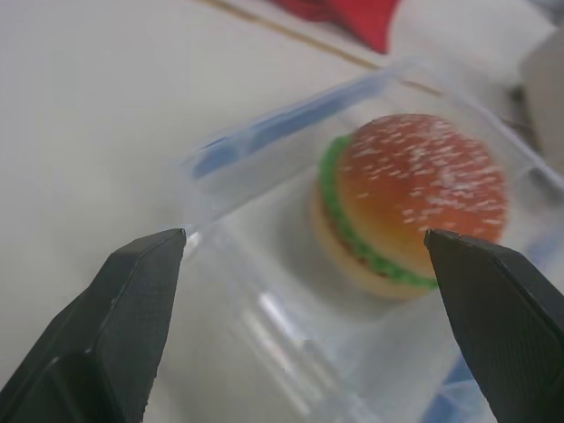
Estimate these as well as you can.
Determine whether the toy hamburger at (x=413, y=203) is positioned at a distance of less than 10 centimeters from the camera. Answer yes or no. No.
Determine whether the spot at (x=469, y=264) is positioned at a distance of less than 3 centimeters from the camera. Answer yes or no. No.
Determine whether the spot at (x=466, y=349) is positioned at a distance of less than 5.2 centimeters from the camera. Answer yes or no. No.
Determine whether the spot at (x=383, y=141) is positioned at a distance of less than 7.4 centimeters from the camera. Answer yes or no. No.
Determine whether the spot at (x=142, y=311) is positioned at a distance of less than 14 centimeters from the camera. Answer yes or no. Yes.
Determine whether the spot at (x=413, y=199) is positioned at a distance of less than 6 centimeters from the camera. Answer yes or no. No.
